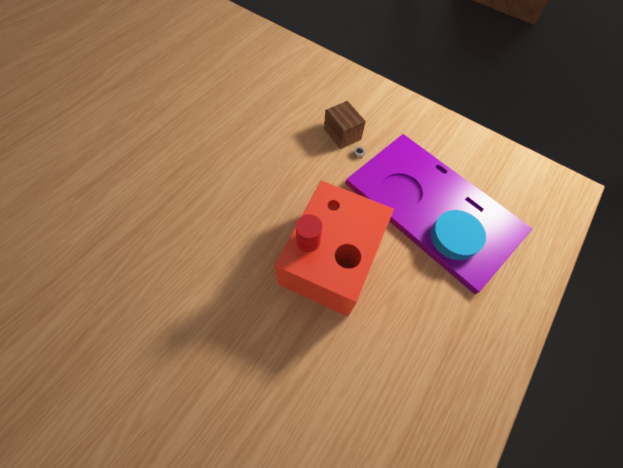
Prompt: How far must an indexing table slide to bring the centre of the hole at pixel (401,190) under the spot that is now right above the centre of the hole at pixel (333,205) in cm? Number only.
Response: 9.4

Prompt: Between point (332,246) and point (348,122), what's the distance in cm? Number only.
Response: 16.8

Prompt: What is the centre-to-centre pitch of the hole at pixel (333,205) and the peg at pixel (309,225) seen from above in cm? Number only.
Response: 4.3

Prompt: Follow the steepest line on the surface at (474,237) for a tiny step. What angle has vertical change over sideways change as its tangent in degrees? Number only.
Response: 0

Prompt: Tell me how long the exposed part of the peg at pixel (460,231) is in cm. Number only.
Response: 1.4

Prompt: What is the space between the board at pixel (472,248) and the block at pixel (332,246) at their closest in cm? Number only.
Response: 1.7

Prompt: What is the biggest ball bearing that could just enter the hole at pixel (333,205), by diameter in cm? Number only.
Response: 1.2

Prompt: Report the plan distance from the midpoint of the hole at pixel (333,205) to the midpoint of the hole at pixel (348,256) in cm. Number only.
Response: 5.2

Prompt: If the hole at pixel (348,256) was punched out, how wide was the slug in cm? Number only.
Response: 2.3

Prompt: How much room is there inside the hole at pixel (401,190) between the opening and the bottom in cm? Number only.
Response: 0.4

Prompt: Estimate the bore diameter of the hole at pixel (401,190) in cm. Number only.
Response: 4.7

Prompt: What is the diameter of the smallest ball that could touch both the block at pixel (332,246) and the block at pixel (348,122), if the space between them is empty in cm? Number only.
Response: 8.7

